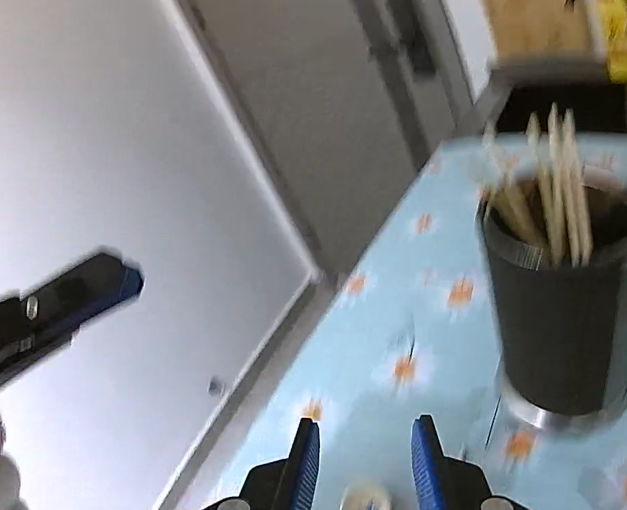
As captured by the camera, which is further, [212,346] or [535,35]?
[212,346]

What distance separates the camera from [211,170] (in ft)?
5.367

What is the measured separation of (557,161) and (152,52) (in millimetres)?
1559

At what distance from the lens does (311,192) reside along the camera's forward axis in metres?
1.748

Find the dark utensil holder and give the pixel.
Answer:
(566, 311)

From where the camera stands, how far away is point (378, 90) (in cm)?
129.0

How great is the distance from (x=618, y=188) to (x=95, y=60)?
1.530 m

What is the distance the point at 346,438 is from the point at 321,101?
1294 mm

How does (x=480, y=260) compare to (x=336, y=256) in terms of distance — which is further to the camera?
(x=336, y=256)

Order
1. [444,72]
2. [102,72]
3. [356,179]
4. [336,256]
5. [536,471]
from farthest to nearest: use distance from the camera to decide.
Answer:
[336,256] > [356,179] > [102,72] > [444,72] > [536,471]

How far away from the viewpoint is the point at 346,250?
1.883m

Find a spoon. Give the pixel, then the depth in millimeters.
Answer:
(365, 507), 274 millimeters

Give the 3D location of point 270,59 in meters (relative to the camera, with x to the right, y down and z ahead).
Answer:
(-0.168, -0.705, 1.399)

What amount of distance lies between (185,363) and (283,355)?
458mm

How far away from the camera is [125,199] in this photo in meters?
1.360

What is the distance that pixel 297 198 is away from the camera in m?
1.815

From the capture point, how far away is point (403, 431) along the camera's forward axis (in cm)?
32.1

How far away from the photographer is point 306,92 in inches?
56.22

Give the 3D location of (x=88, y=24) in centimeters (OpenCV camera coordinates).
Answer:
(-80.2, -84.2, 117.4)
